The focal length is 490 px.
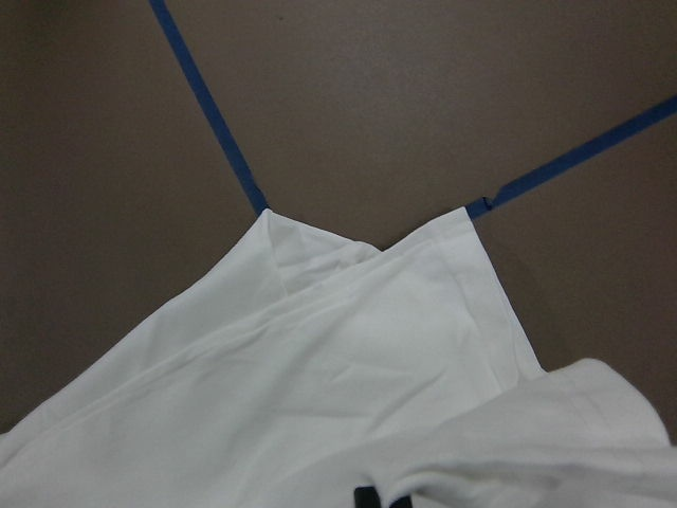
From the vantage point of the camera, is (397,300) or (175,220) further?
(175,220)

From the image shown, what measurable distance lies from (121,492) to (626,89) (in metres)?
0.395

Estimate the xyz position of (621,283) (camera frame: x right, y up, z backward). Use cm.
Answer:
(16.5, -1.8, -28.6)

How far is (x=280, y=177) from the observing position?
320mm

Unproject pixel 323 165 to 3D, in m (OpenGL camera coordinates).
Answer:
(-0.011, 0.057, -0.319)

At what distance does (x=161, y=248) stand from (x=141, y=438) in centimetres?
11.6

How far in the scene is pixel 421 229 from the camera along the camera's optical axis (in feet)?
0.977

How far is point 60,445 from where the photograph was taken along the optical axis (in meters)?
0.291

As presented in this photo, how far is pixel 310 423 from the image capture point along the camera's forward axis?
0.924ft

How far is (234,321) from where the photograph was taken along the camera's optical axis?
0.299 meters

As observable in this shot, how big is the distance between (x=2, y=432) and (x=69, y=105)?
0.727 feet

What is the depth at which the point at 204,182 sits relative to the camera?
325 mm

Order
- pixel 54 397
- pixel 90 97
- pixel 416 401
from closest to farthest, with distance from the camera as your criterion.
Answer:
pixel 416 401
pixel 54 397
pixel 90 97

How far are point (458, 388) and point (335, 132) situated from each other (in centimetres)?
17.7

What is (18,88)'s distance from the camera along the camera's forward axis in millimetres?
355

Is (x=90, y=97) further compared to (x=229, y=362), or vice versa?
(x=90, y=97)

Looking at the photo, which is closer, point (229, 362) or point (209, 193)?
point (229, 362)

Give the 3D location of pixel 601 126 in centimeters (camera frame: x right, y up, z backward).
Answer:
(16.5, 7.9, -30.8)

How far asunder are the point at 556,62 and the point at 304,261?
0.210 meters

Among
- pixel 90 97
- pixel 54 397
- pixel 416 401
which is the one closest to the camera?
pixel 416 401

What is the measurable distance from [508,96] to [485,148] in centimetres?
3.9

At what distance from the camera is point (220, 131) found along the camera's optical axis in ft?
1.090

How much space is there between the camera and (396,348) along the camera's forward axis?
28.3 cm
